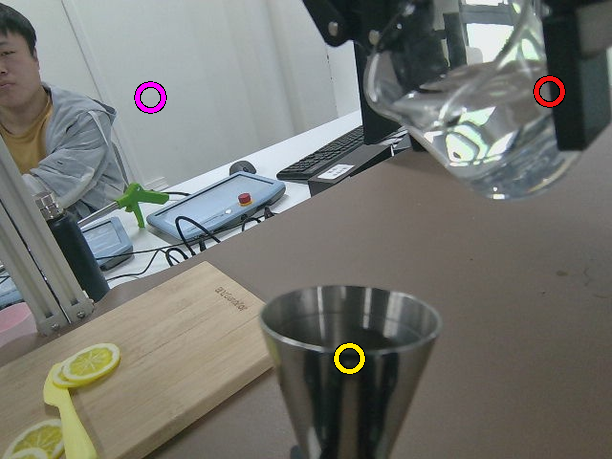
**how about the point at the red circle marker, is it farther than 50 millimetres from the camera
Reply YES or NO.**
YES

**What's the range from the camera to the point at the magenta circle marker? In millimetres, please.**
2454

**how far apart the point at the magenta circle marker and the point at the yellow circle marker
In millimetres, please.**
2627

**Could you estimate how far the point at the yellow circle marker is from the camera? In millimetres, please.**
97

